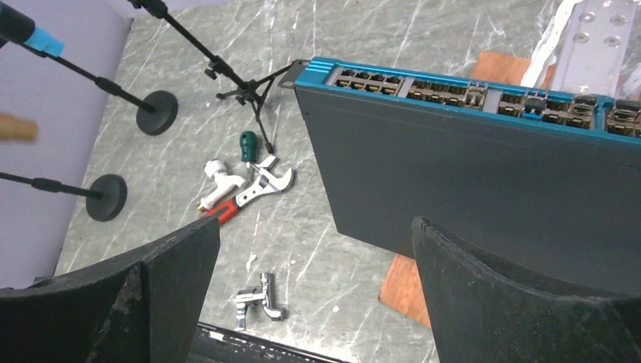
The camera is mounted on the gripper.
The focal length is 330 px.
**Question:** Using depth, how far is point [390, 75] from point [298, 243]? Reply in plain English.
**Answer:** The distance separating point [390, 75] and point [298, 243] is roughly 36.7 cm.

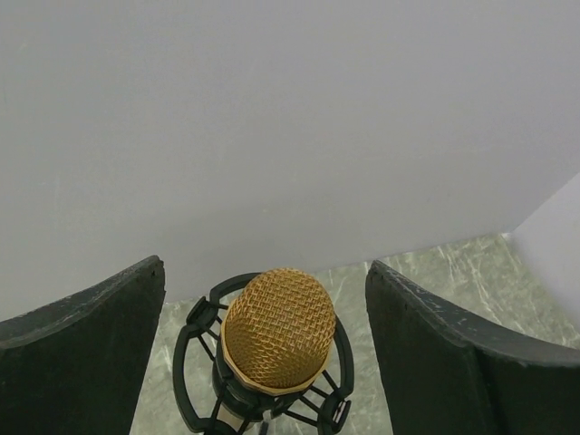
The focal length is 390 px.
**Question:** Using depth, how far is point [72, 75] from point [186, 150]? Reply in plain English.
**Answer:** The distance separating point [72, 75] and point [186, 150] is roughly 10.6 cm.

